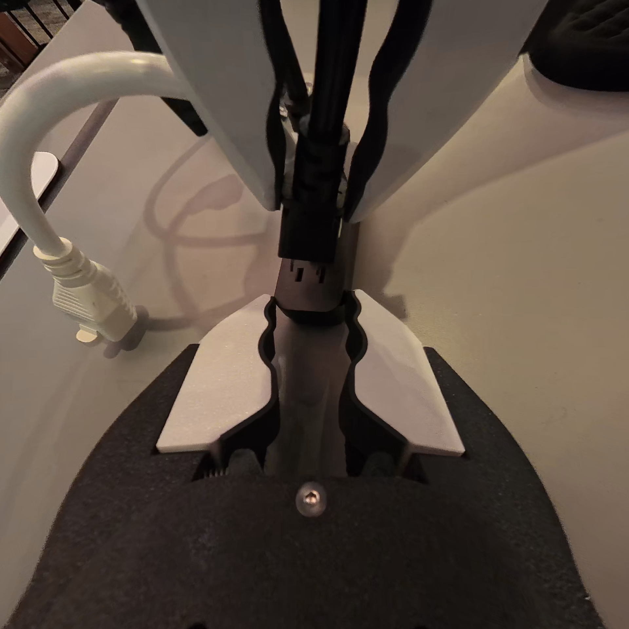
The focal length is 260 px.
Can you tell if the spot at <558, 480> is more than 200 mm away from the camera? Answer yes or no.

No

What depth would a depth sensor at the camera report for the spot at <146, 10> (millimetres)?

47

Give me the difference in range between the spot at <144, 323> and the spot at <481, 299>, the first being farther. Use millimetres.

28

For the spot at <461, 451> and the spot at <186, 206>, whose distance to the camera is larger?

spot at <186, 206>

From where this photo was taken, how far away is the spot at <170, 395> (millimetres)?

73

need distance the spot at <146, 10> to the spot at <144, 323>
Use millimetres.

166

